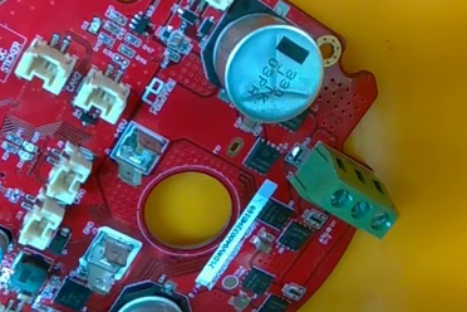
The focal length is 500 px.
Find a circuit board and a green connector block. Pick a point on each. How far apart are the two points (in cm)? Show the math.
Circuit board: at (106, 103), depth ≈ 8.5 cm
Green connector block: at (338, 185), depth ≈ 8.9 cm
Gap in the image plane ≈ 4.4 cm
Depth gap = 8.9 − 8.5 = 0.4 cm
Distance = √(gap in the image plane² + depth gap²) = √(4.4² + 0.4²) = 4.4 cm
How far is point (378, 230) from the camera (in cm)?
9.3
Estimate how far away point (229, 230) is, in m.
0.107
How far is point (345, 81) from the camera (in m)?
0.099
